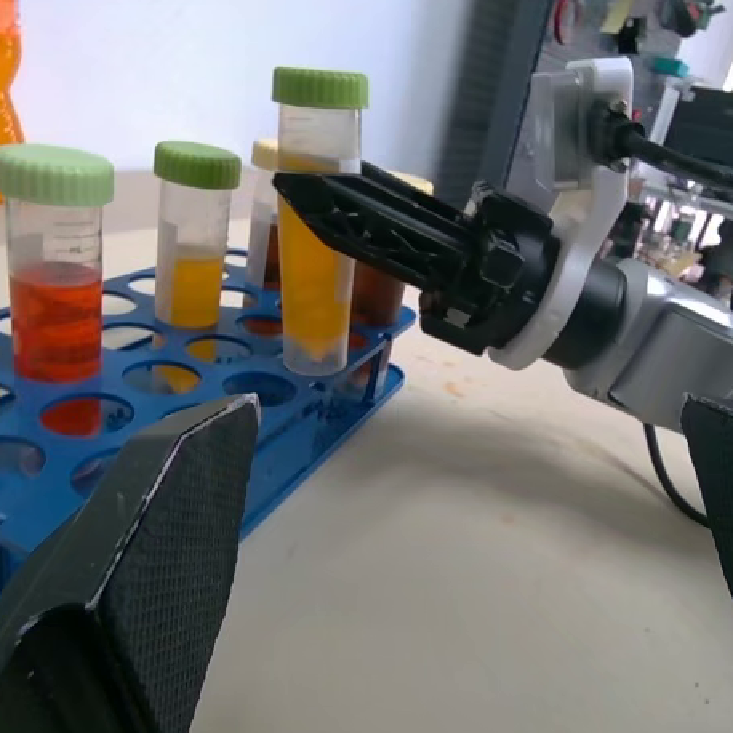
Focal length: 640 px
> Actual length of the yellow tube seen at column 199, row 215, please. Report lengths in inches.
3 inches
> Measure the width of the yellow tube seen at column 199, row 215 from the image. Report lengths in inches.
1 inch
